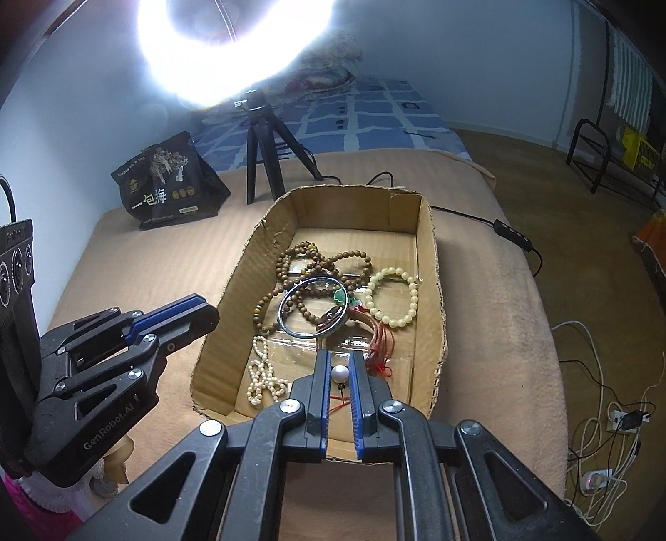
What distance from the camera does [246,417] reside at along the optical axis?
20.0 cm

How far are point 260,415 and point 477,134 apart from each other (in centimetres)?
178.1

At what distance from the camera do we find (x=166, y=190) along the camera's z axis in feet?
1.217

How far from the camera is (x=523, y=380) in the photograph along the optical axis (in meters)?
0.187

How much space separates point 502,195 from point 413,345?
39.41 inches

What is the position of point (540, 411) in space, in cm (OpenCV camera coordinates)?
(19.8, 11.8, 16.6)

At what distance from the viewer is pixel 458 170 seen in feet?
1.289

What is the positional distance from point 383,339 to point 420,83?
5.156ft

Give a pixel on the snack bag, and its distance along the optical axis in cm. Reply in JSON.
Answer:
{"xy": [166, 187], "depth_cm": 36.8}

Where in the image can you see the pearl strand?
(262, 374)

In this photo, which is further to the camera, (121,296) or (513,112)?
(513,112)

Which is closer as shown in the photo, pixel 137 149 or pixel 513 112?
pixel 137 149

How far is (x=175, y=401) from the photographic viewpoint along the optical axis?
0.220 metres

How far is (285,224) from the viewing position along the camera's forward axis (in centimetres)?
30.6

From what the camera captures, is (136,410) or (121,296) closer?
(136,410)

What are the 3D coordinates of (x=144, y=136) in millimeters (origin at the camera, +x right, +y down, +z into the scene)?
(-709, -566, 621)

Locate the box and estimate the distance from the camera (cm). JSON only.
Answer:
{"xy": [433, 249], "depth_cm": 21.3}

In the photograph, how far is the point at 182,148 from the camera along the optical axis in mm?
314

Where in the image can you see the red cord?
(381, 345)

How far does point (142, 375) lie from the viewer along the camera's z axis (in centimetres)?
8.4

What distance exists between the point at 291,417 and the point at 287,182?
42.6cm
